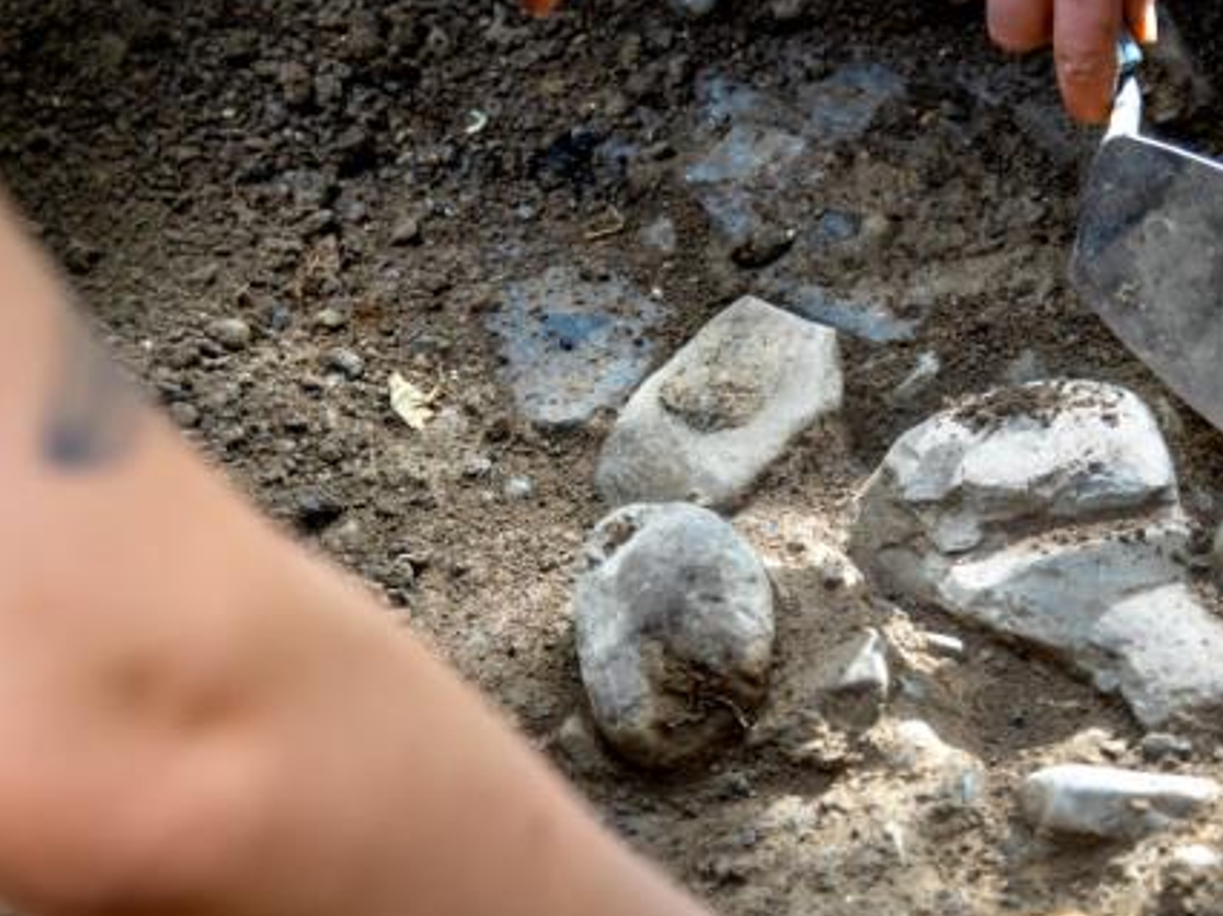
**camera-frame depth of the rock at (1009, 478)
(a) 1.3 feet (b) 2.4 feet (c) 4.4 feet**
c

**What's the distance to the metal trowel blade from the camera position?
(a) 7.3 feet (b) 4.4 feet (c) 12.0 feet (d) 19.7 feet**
b

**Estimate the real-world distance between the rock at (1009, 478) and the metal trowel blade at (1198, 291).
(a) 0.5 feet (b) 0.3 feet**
b

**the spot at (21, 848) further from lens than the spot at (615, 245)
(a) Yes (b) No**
b

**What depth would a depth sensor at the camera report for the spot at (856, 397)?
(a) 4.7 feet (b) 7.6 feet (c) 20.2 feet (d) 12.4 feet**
a

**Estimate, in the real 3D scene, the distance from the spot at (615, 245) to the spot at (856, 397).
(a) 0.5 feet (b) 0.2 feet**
a

